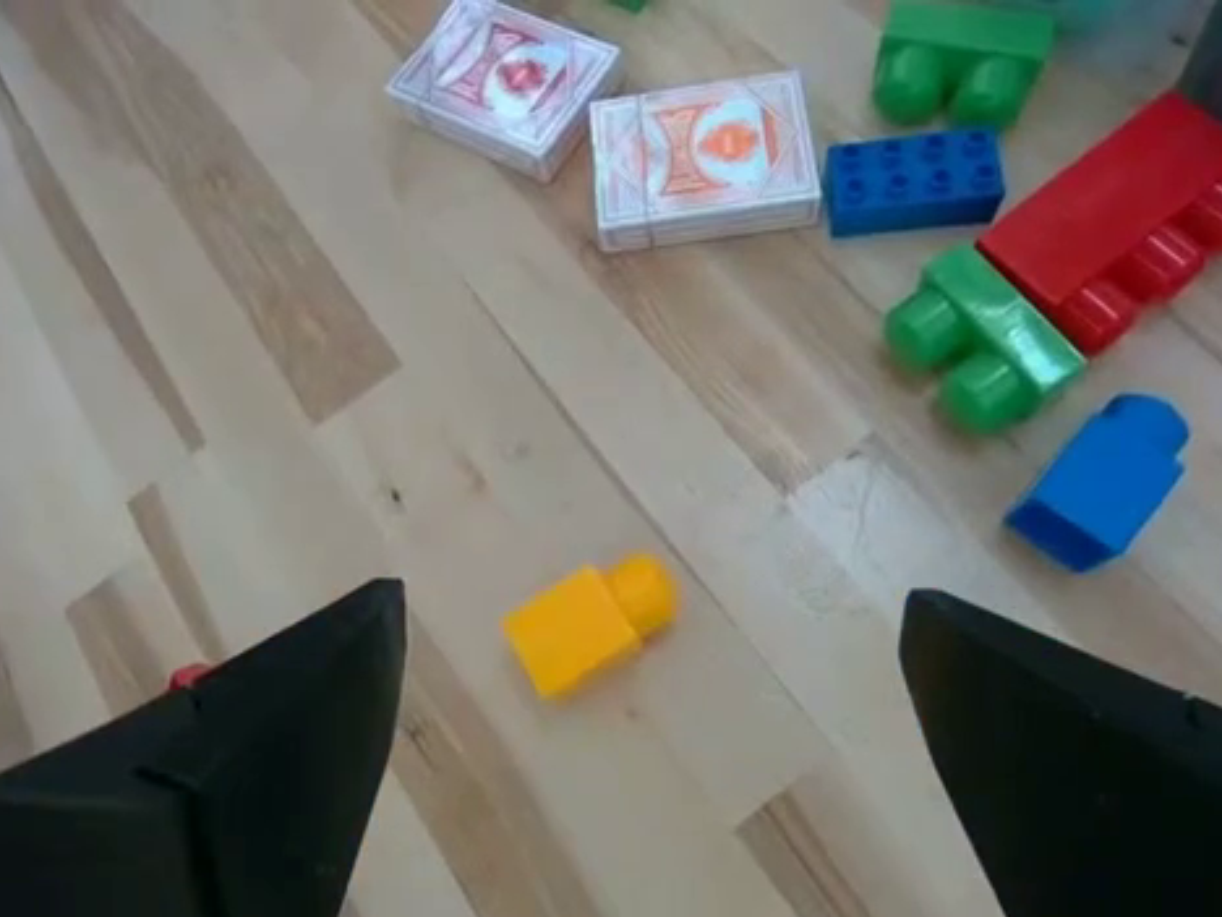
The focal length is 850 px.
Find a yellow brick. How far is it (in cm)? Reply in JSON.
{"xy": [588, 628], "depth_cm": 28.7}
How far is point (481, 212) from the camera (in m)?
0.387
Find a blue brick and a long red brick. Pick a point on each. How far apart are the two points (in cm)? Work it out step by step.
Blue brick: pixel (915, 181), depth ≈ 33.3 cm
Long red brick: pixel (1121, 194), depth ≈ 30.3 cm
Offset across the image ≈ 6.5 cm
Depth offset = 33.3 − 30.3 = 3.0 cm
Total distance = √(offset across the image² + depth offset²) = √(6.5² + 3.0²) = 7.2 cm
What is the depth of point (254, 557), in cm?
35.1
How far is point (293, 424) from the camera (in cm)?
36.8
